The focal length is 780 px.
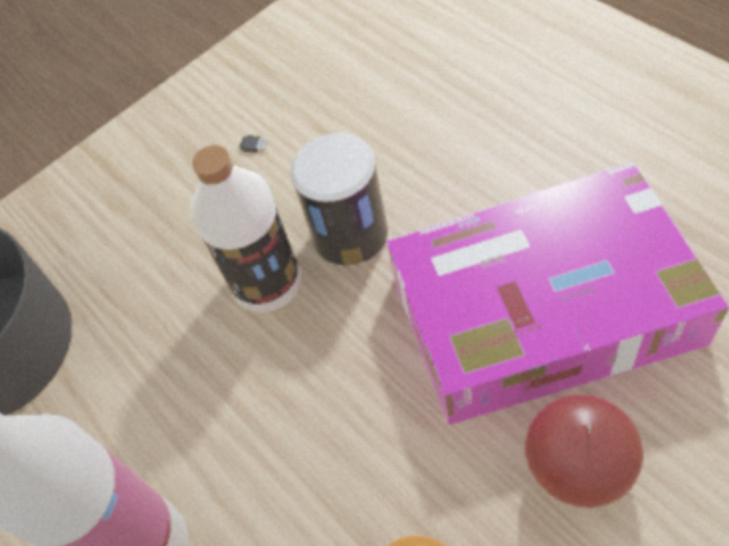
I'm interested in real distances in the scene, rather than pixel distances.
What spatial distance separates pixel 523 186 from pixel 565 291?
0.555 feet

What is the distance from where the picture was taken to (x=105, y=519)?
0.49 m

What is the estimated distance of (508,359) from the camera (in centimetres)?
60.3

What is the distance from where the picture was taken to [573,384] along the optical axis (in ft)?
2.12

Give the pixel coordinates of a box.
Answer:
(551, 293)

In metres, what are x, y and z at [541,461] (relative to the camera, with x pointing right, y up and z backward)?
(0.125, -0.134, -0.563)

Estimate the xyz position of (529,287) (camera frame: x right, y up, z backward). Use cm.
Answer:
(13.0, -1.2, -63.4)

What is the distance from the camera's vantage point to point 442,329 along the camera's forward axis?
0.62 m

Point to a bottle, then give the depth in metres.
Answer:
[244, 232], 0.627 metres

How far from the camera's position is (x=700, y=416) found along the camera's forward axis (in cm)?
62.5

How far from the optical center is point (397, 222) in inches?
30.09

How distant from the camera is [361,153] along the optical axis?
67.2cm

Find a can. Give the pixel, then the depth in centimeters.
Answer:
[341, 198], 65.5 centimeters

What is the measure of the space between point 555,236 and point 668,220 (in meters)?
0.09

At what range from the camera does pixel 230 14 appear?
7.159ft
